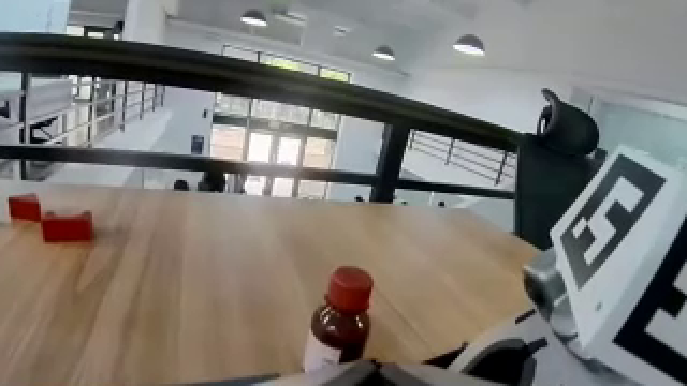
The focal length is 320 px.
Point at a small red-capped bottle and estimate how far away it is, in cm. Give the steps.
Pixel: (344, 318)
Opposite edges: (314, 315), (371, 327)
Span in the image = √((371 - 314)² + (327 - 315)²) = 58 px
Actual span ≈ 4.2 cm
Depth = focal length × actual span / span in the image = 320 × 4.2 / 58 = 23.2 cm
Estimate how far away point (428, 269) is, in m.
0.507
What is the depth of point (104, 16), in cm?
357.9
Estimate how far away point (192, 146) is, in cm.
637.9
